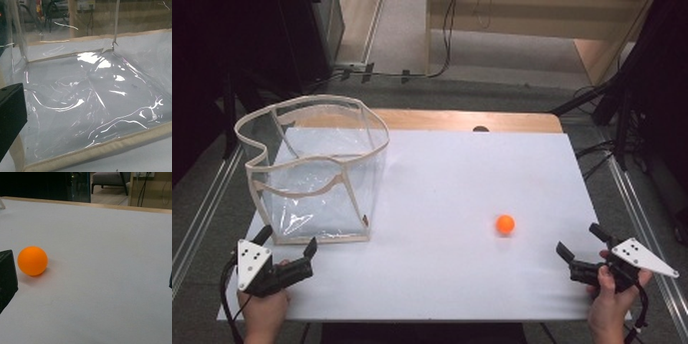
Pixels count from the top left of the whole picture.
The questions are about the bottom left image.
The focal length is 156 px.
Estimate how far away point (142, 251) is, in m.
0.252
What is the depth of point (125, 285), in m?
0.192
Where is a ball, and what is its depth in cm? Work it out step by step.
Location: (32, 260)
Endpoints: (18, 254), (46, 267)
Span in the image = sqrt((46 - 18)**2 + (267 - 254)**2) = 31 px
Actual span ~ 4.0 cm
Distance from the camera = focal length * actual span / span in the image = 156 * 4.0 / 31 = 20.1 cm
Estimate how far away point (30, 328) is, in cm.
15.2
